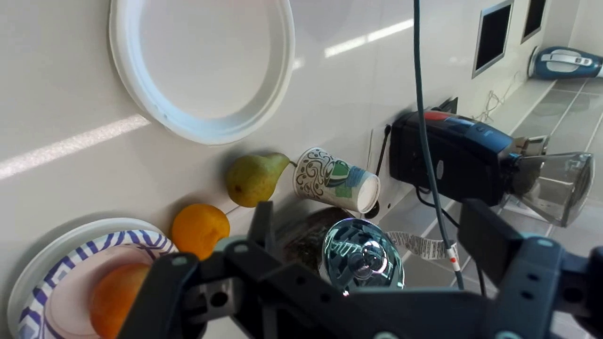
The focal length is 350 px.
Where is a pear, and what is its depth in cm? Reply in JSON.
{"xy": [254, 172], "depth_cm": 41.9}
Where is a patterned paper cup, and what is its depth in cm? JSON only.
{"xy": [333, 182], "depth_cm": 50.9}
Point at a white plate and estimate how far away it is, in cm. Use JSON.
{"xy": [204, 51], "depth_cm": 37.8}
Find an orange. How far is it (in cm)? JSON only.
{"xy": [199, 226], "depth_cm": 38.6}
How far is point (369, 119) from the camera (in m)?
0.662
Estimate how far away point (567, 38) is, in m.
1.536
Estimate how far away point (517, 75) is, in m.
1.418
